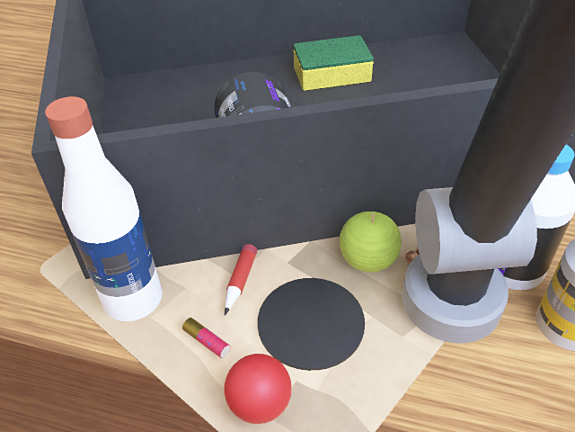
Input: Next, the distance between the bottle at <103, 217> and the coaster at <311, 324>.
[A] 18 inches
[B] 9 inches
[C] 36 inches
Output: [B] 9 inches
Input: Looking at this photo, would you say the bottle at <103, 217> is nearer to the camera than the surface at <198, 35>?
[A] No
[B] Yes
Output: [B] Yes
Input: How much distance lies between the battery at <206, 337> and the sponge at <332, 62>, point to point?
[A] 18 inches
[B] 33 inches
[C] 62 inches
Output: [A] 18 inches
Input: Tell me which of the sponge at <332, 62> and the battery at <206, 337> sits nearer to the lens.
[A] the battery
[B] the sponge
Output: [A] the battery
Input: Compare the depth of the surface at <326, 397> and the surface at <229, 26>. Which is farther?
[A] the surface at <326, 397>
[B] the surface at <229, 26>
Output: [B] the surface at <229, 26>
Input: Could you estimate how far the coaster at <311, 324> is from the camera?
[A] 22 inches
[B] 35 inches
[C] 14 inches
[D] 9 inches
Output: [A] 22 inches
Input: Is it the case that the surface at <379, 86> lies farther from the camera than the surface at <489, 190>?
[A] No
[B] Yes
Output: [B] Yes
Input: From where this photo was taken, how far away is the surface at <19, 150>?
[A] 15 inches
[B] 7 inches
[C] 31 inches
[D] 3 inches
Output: [C] 31 inches
